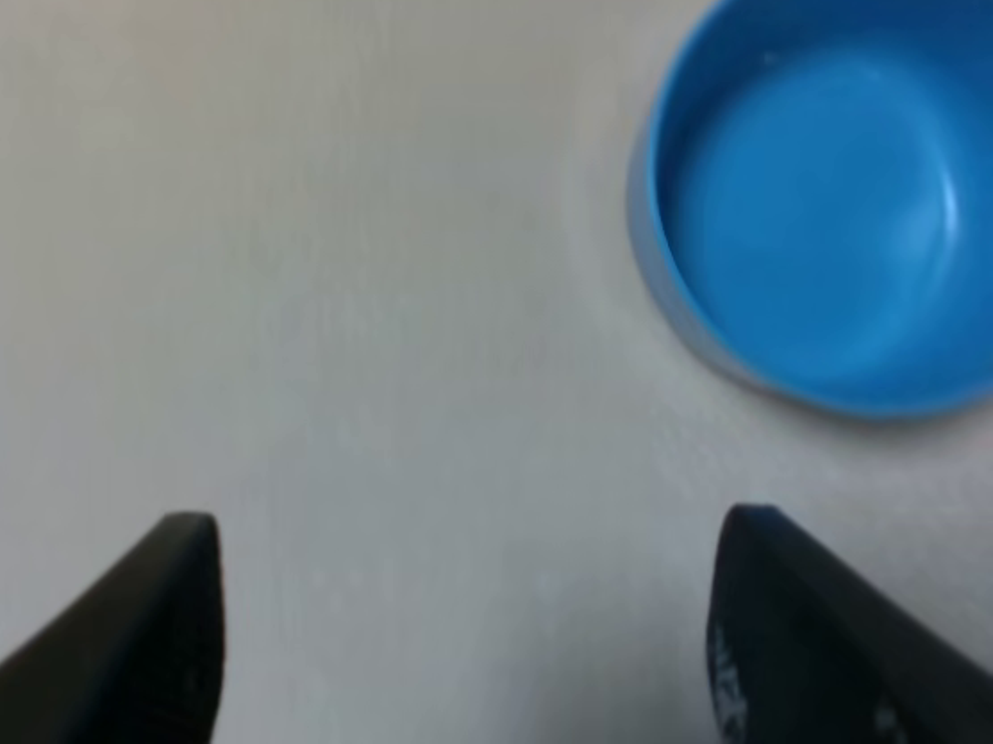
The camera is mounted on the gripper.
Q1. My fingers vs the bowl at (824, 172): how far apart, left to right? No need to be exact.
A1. 11 centimetres to the right

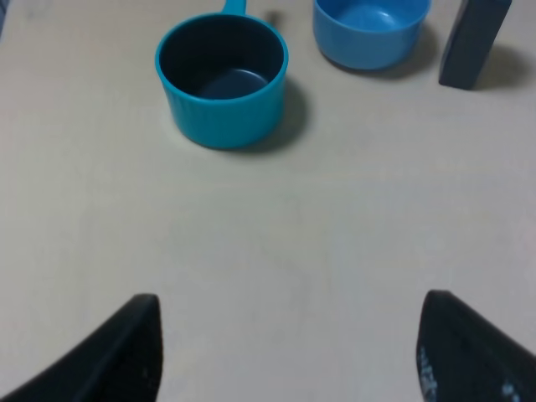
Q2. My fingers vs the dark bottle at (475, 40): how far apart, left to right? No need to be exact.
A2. 17 centimetres to the right

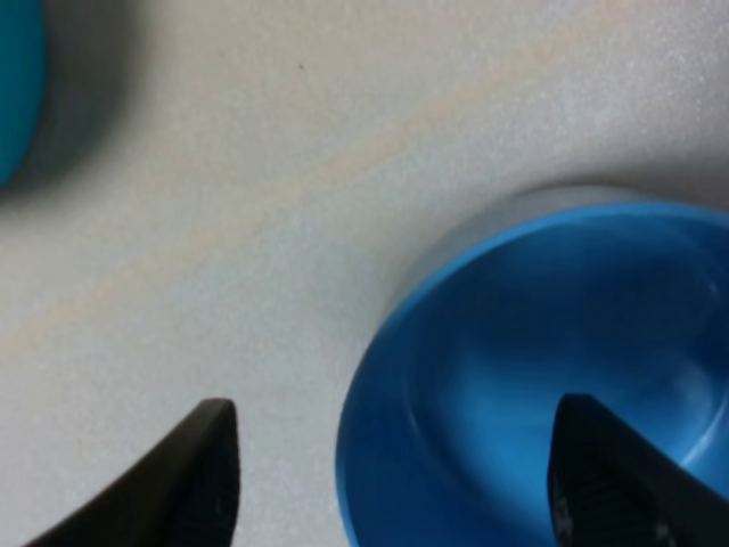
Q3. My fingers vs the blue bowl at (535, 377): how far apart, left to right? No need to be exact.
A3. 4 centimetres to the right

